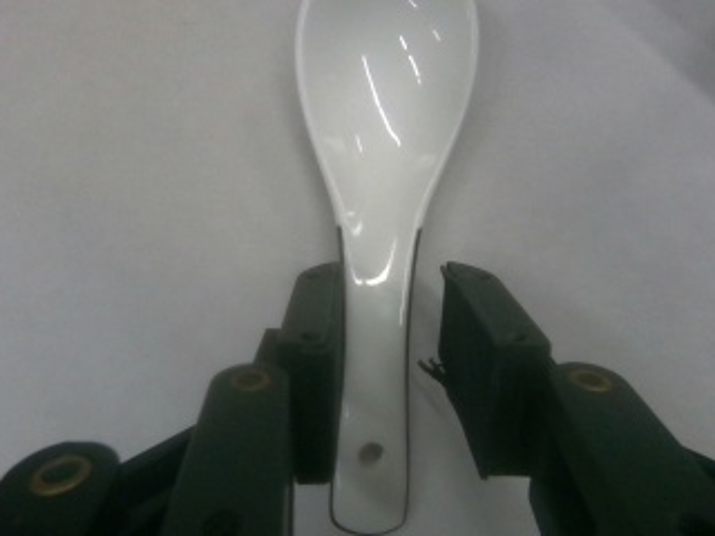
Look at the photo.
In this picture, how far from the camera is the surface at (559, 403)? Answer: About 6.4 centimeters.
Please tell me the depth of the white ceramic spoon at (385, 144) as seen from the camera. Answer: About 9.8 centimeters.
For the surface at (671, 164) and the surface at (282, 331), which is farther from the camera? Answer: The surface at (671, 164).
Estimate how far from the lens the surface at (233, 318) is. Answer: About 12.2 centimeters.
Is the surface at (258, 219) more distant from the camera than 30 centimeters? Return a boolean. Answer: False
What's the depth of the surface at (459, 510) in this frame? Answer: About 11.5 centimeters.
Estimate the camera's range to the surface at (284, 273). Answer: About 12.3 centimeters.
